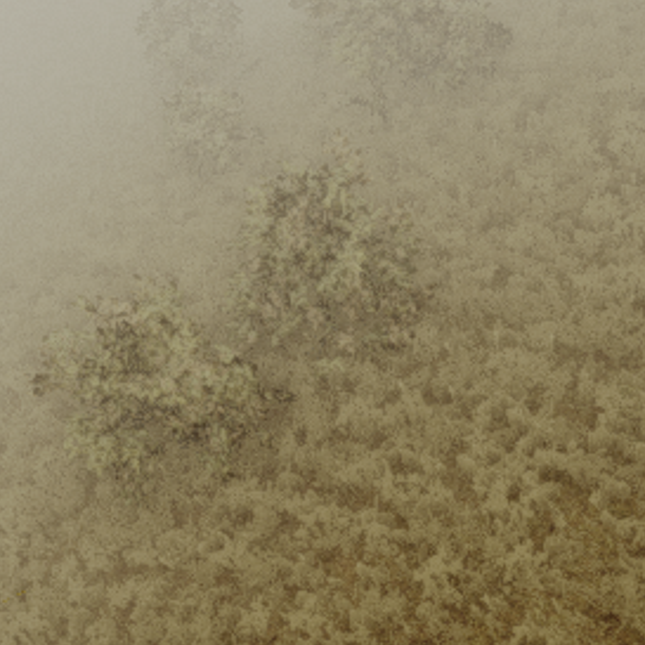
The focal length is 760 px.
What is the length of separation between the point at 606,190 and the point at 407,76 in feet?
19.6

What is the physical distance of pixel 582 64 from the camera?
16012 mm

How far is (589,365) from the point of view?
1108cm

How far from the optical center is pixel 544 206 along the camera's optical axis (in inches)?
515

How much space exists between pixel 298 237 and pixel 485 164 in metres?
5.15

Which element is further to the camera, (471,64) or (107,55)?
(107,55)

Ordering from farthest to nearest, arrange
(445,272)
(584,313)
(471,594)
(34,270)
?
(34,270)
(445,272)
(584,313)
(471,594)

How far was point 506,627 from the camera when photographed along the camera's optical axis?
9.04 m

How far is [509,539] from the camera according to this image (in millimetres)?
9297

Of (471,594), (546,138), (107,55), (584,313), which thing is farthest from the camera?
(107,55)

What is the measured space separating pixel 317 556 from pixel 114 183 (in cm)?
1170

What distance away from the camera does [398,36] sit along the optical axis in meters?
16.7

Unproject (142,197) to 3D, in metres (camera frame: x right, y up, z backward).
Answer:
(-4.28, 2.97, -17.28)

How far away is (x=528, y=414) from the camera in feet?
34.4

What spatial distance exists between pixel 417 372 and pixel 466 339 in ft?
2.82

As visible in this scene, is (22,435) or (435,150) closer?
(22,435)

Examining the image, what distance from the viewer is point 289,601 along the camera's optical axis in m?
9.73

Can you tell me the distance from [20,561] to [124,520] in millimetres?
2022

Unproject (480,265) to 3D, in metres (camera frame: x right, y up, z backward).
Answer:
(2.35, 0.94, -12.78)

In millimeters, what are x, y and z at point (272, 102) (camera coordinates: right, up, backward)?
(-1363, 5700, -19385)

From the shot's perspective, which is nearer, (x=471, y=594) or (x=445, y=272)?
(x=471, y=594)

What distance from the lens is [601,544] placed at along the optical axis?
31.2ft

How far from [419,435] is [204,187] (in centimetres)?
863
